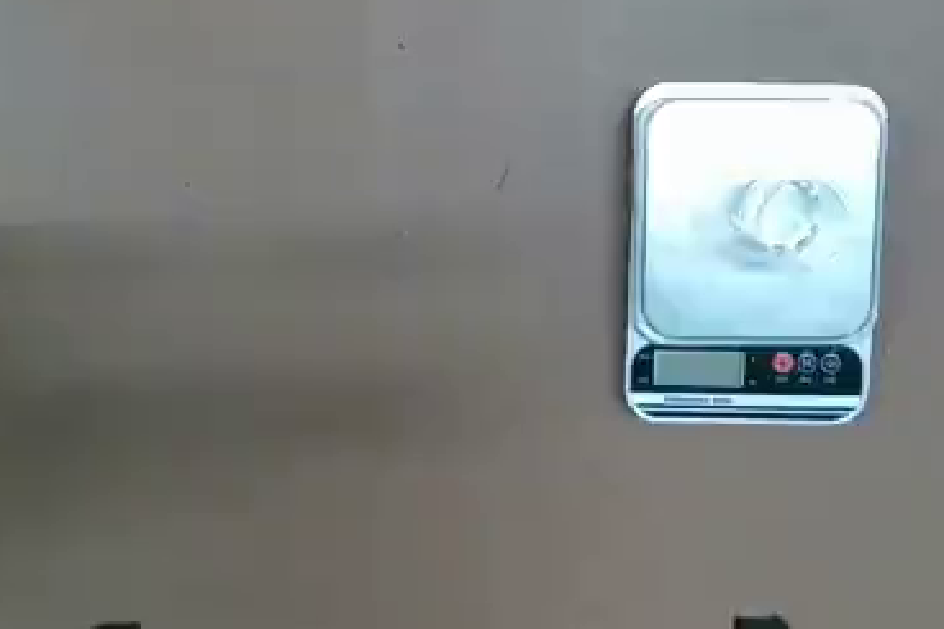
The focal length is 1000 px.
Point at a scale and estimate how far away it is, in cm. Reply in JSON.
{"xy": [752, 175], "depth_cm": 56.8}
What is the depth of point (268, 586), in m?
0.64
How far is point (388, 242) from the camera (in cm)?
61.1
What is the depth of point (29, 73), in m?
0.60
